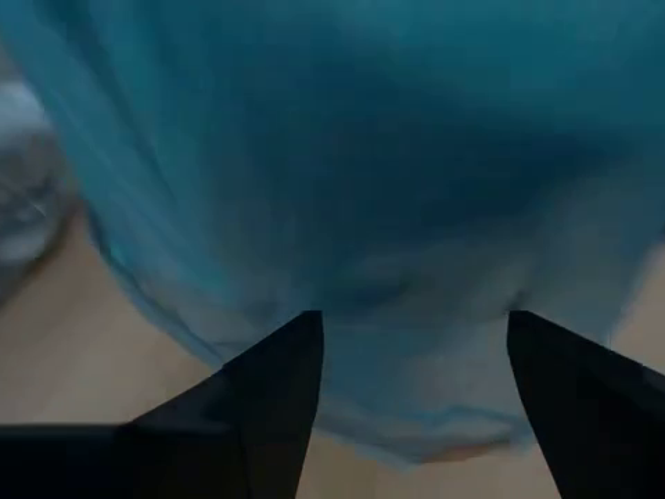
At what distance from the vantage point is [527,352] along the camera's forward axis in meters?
0.092

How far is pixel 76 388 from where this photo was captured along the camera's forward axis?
0.312 m

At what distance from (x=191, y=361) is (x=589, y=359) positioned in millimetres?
293

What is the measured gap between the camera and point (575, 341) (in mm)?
82

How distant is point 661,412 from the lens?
0.056 meters

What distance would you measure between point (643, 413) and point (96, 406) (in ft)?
1.071

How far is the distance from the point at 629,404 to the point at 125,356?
1.071 ft

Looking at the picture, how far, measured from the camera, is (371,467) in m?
0.290

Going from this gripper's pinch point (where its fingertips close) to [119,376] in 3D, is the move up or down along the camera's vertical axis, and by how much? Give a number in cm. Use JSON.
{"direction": "down", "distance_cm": 6.6}

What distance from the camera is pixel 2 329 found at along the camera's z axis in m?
0.332

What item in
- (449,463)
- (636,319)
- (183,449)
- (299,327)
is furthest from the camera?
(636,319)

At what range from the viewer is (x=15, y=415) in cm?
30.2

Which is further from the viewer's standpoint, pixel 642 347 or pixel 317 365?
pixel 642 347

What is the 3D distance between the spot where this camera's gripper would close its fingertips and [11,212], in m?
0.338

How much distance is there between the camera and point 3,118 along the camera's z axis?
34.8 cm

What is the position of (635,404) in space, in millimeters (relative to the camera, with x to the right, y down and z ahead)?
(43, 22, 59)

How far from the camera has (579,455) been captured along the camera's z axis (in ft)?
0.238

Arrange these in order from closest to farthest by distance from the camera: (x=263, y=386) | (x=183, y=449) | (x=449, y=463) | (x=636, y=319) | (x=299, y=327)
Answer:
(x=183, y=449), (x=263, y=386), (x=299, y=327), (x=449, y=463), (x=636, y=319)

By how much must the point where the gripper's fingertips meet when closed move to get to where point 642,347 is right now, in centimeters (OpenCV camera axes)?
(23.1, 6.0, 23.2)

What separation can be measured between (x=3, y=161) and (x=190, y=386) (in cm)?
20.3

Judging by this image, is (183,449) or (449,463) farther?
(449,463)

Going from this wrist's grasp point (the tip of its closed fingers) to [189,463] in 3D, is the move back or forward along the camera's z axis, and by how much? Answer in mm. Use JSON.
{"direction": "back", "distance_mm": 60}

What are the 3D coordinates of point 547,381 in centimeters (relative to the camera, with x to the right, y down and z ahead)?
(4.2, 2.6, 8.3)

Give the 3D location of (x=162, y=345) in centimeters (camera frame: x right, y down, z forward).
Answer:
(-11.9, 6.8, 32.9)

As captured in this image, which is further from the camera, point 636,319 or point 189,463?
point 636,319

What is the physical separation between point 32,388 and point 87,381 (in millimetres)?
33

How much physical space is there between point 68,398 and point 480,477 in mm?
275
